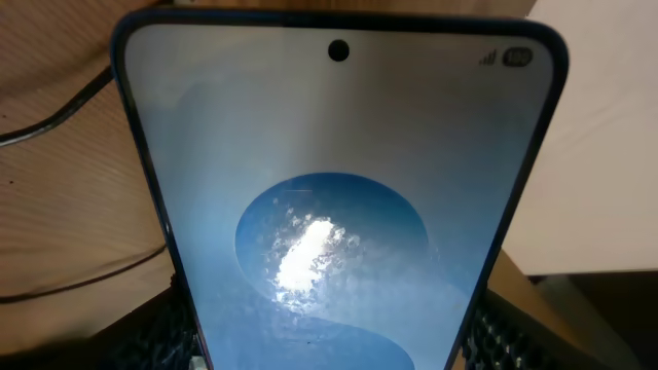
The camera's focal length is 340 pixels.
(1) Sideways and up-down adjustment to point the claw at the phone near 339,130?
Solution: right 0.3cm, then up 5.3cm
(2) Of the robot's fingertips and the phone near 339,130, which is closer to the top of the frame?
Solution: the phone near 339,130
